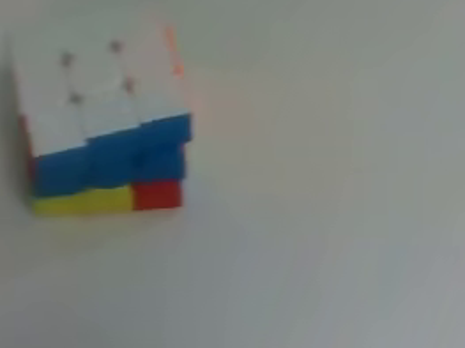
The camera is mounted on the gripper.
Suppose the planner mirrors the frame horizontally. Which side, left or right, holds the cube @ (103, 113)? right
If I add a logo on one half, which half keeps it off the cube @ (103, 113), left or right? right
